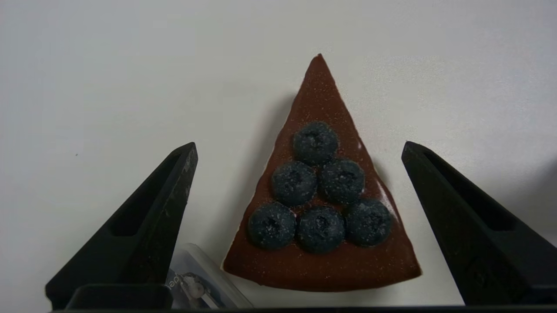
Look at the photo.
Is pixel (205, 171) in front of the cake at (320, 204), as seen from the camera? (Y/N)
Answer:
N.
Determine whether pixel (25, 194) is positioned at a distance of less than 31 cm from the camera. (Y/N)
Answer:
Y.
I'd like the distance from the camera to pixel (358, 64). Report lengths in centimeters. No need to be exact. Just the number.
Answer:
15
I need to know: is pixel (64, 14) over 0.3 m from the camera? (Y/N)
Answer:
N.
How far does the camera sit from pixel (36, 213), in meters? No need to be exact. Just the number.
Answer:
0.15
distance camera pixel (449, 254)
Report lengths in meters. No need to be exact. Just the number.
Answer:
0.09
